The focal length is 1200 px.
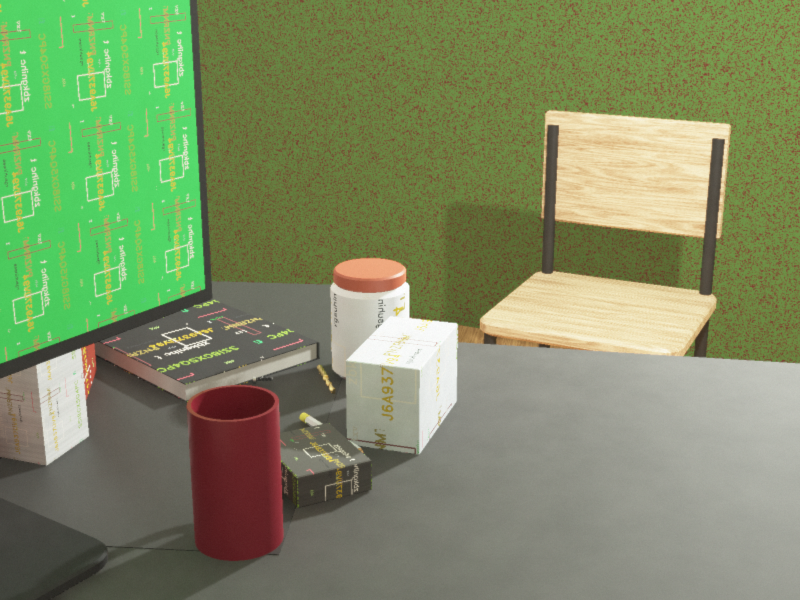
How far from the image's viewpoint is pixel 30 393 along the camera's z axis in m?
1.015

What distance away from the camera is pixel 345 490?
3.215 feet

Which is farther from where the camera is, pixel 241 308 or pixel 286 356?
pixel 241 308

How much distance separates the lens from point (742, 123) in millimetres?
3329

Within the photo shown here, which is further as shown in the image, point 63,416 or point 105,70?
point 63,416

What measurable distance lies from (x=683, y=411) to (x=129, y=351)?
56.1cm

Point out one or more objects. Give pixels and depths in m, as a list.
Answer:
- mug (235, 471): 0.864 m
- box (401, 384): 1.041 m

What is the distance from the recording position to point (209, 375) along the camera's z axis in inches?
46.35

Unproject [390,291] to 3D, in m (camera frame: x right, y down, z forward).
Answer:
(-0.009, -0.008, 1.183)

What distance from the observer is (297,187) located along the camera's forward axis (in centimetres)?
401.1

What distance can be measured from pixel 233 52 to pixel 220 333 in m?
2.830

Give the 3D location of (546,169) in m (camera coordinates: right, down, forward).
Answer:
(0.344, -0.307, 2.818)

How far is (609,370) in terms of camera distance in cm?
124.5

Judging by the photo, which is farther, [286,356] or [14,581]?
[286,356]

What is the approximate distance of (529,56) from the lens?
3535 millimetres

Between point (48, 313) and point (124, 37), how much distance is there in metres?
0.215

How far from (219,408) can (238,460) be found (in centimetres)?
6.5

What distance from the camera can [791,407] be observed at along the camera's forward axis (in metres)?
1.156
